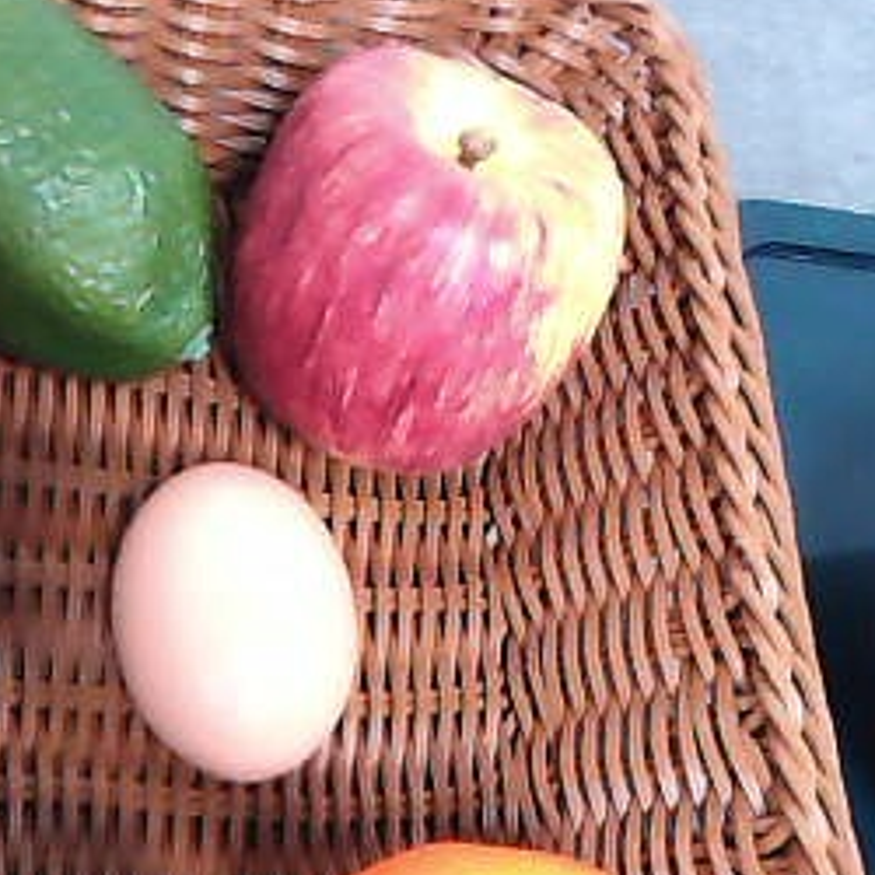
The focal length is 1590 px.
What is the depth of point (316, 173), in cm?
28.2
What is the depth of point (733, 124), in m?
0.421
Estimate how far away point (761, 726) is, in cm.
28.5
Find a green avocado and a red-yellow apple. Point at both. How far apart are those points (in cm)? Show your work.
Green avocado: at (15, 166), depth ≈ 28.0 cm
Red-yellow apple: at (435, 211), depth ≈ 27.4 cm
Difference in the image plane ≈ 7.4 cm
Depth difference = 28.0 - 27.4 = 0.6 cm
Total distance = sqrt(difference in the image plane^2 + depth difference^2) = sqrt(7.4^2 + 0.6^2) = 7.4 cm
